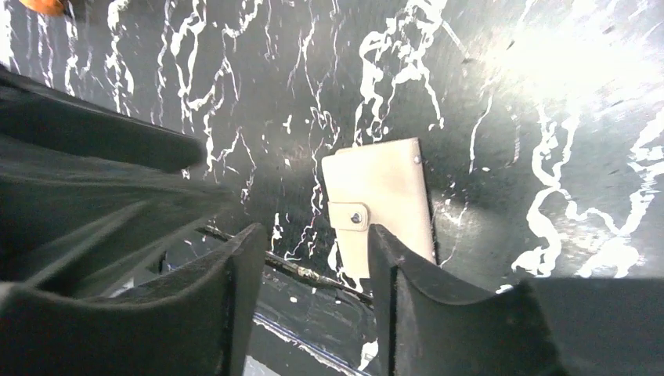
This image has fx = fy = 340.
**Question:** Depth reading at point 532,146? In millimeters, please. Roughly is fine.
**Answer:** 228

**Question:** Point 643,160 is how far from the camera? In millimeters, please. Roughly is fine.
**Answer:** 203

**Question:** How far off is point 140,37 from whoever took this picture? In millimeters, please. Roughly is fine.
**Answer:** 374

